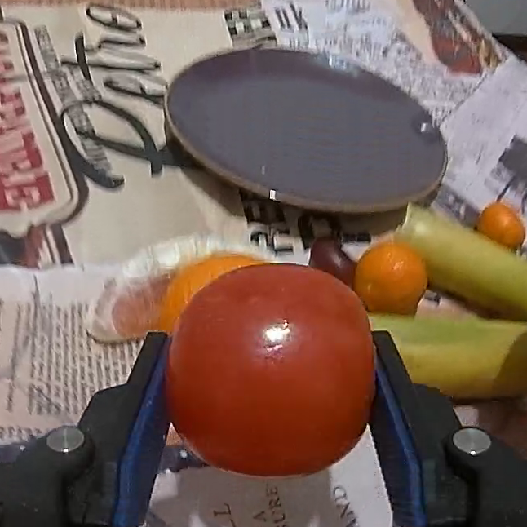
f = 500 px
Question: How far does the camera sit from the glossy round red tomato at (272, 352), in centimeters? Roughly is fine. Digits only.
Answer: 9

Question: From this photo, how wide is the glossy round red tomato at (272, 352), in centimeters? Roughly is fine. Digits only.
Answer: 4

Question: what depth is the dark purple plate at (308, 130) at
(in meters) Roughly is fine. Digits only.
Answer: 0.35

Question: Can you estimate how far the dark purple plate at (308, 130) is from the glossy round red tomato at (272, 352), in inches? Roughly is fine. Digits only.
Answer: 11

